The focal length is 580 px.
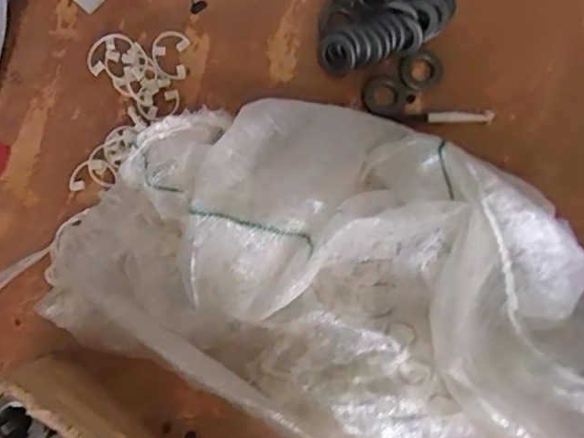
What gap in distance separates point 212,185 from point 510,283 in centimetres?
28.8

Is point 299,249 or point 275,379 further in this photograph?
point 275,379

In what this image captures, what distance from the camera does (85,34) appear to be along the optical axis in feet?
1.93

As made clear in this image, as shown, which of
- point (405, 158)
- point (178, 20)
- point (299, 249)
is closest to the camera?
point (299, 249)

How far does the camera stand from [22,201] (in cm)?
55.0

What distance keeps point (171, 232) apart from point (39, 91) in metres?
0.21

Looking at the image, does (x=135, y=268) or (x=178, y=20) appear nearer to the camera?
(x=135, y=268)

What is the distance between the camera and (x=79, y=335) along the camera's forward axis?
1.634 feet

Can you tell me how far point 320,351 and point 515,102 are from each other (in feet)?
1.16

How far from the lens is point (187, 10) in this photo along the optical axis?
613mm

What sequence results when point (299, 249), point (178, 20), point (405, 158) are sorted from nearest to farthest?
point (299, 249) → point (405, 158) → point (178, 20)

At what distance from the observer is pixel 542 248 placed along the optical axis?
1.818 feet

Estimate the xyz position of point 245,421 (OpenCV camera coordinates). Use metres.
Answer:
(-0.048, 0.195, 0.565)

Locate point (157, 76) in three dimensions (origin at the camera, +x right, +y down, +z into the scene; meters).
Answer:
(-0.142, -0.150, 0.586)

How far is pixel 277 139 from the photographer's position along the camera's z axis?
531 mm

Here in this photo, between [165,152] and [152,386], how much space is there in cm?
23.6

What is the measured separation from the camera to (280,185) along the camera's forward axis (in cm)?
50.3

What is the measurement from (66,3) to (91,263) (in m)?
0.30

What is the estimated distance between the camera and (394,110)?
63.2 cm

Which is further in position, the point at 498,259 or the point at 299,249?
the point at 498,259

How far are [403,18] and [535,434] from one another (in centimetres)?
39.9

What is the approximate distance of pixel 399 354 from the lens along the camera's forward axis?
548mm

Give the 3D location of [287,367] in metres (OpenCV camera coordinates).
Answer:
(-0.007, 0.137, 0.549)
